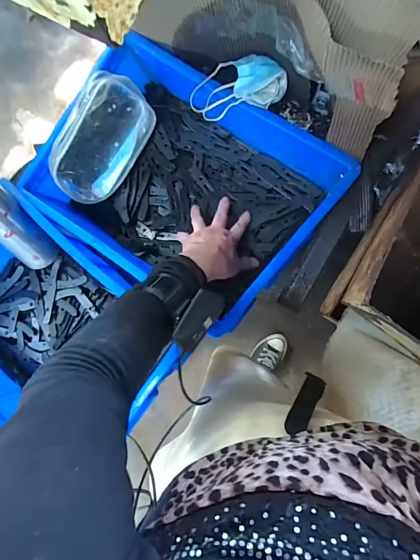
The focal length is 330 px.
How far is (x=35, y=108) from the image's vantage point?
4.551ft

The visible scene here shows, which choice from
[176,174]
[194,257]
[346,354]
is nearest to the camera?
[194,257]

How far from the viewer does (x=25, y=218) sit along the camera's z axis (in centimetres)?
52.6

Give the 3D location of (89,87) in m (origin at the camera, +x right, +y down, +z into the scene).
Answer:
(-0.178, -0.283, 0.488)

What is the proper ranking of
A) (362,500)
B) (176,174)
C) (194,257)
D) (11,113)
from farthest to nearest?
1. (11,113)
2. (176,174)
3. (194,257)
4. (362,500)

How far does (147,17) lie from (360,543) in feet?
3.741

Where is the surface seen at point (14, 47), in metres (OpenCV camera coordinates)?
(-0.762, -0.908, 1.293)

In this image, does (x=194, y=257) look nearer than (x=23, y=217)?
Yes

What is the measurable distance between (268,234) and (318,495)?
422 millimetres

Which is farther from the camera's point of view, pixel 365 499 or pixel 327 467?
pixel 327 467

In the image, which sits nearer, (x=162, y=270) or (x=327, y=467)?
(x=327, y=467)

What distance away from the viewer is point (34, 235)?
549mm

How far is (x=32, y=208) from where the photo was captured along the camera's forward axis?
515mm

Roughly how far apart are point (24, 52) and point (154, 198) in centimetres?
121.3

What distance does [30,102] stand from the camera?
1385mm

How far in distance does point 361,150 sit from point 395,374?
0.299 meters

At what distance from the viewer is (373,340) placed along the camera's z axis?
44.4 centimetres

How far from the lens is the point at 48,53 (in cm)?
128.0

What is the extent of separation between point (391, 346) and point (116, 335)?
353 millimetres

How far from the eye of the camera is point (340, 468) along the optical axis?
0.604 ft

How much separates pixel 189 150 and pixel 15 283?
402mm

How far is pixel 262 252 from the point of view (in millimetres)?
546

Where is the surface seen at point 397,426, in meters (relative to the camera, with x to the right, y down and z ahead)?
(0.274, 0.215, 0.484)
